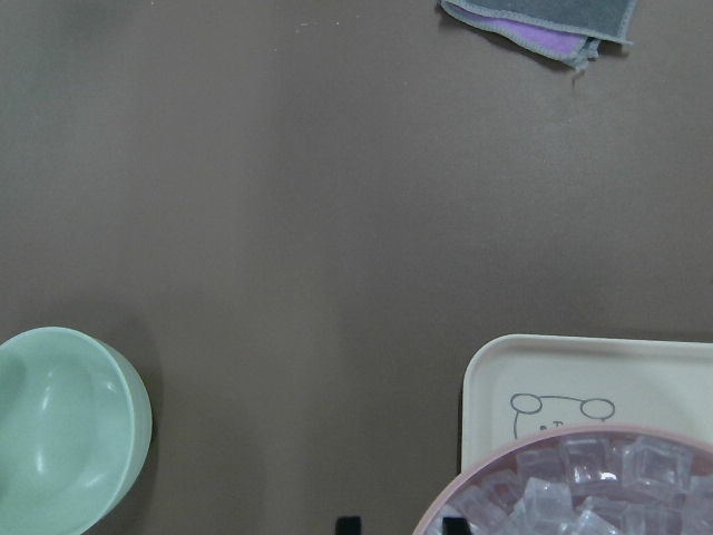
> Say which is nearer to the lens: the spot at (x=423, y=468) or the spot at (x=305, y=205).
the spot at (x=423, y=468)
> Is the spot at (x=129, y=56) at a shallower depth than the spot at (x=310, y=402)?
nope
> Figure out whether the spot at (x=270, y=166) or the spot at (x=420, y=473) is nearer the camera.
the spot at (x=420, y=473)
